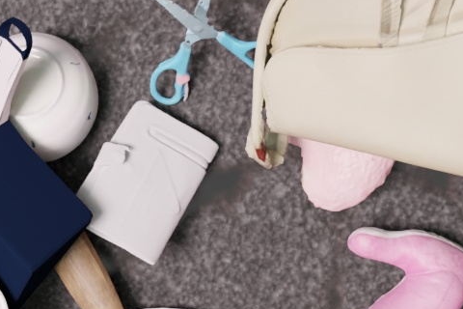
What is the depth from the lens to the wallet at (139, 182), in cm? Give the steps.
Edge pixels: (177, 118), (109, 241)
Physical size across the line of sight ≈ 11.2 cm
Apparent size = √((177 − 109)² + (241 − 118)²) = 141 px
Focal length ≈ 890 px
Depth = focal length × physical size / apparent size = 890 × 11.2 / 141 = 70.7 cm
